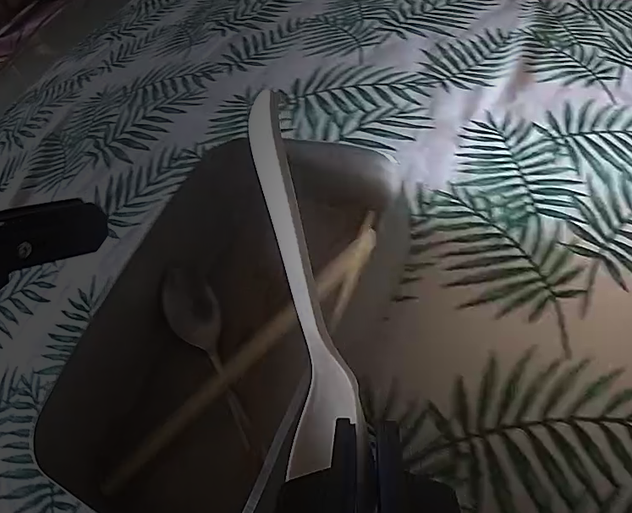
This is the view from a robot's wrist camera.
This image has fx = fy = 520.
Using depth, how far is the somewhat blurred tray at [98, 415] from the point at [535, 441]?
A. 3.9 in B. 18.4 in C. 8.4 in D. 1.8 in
C

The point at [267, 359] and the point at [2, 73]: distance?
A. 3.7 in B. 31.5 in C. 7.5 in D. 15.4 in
B

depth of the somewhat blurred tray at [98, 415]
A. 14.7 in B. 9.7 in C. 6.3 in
B

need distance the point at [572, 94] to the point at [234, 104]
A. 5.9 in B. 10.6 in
B

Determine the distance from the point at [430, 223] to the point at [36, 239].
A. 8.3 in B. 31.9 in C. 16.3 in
A

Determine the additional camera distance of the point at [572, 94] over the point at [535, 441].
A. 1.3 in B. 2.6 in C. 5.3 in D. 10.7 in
C

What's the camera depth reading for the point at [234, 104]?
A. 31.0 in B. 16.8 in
B

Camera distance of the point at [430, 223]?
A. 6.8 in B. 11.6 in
B

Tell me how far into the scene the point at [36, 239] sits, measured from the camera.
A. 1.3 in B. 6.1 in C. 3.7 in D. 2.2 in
B

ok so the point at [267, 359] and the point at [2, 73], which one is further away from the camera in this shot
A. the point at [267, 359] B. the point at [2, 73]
B

